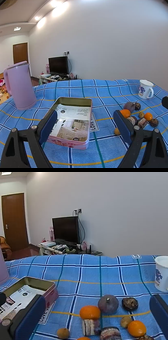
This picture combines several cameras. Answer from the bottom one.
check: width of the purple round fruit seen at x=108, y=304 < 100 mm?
yep
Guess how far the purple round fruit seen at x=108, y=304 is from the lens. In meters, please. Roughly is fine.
0.28 m or so.
